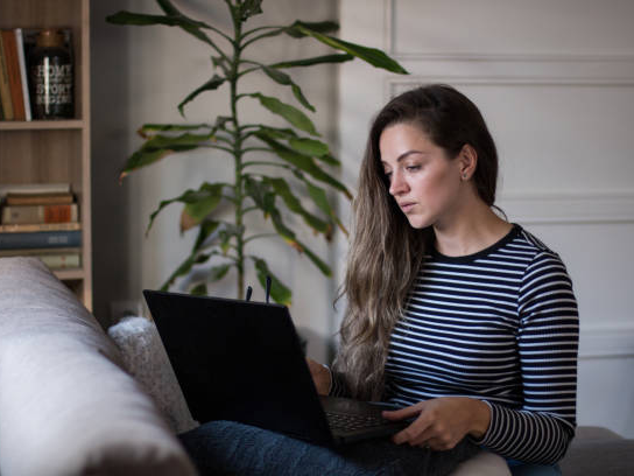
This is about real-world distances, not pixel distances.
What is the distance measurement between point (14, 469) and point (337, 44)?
1.68 metres

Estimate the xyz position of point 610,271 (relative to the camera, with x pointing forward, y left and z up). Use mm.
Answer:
(2836, -1048, -119)

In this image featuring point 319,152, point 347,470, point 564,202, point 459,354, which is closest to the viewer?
point 347,470

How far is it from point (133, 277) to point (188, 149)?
1.64 ft

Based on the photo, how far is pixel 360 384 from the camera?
1.56 metres

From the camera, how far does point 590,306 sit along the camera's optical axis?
9.28 feet

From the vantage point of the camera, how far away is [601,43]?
2.77 metres

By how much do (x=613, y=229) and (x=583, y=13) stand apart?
76cm

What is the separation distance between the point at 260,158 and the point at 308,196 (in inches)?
8.5

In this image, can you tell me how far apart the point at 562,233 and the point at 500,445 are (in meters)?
1.67

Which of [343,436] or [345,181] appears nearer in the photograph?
[343,436]

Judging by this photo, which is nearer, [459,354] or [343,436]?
[343,436]

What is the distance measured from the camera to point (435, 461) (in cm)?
119

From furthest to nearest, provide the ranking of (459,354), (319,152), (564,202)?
1. (564,202)
2. (319,152)
3. (459,354)

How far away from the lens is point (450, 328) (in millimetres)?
1475

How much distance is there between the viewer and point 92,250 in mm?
2682

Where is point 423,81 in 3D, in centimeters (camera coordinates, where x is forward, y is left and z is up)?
(266, -36, 52)

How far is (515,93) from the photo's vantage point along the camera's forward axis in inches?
108

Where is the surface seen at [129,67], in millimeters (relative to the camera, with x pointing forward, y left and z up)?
(2634, 615, 561)

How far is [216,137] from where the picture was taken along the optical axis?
8.16 feet

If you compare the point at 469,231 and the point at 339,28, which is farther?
the point at 339,28

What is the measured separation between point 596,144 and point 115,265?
173 centimetres

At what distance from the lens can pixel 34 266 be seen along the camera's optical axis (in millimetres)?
1786
